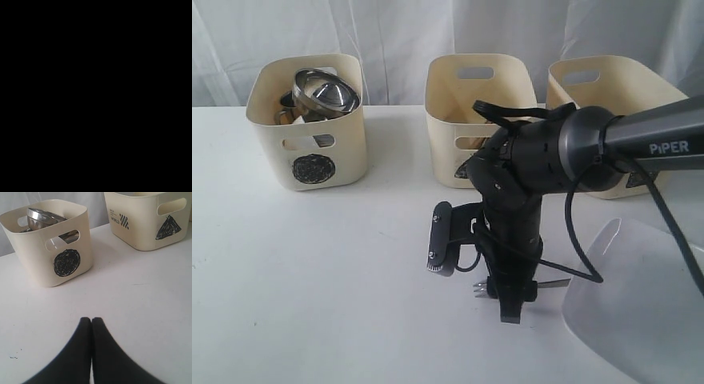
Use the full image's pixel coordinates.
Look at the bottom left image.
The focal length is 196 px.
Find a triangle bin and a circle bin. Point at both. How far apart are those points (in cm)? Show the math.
Triangle bin: at (149, 216), depth ≈ 45.7 cm
Circle bin: at (50, 241), depth ≈ 42.6 cm
Gap across the image ≈ 23.2 cm
Depth gap = 45.7 - 42.6 = 3.1 cm
Distance = √(gap across the image² + depth gap²) = √(23.2² + 3.1²) = 23.4 cm
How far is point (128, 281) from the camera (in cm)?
42.9
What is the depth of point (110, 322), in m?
0.340
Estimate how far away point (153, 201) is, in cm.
43.6
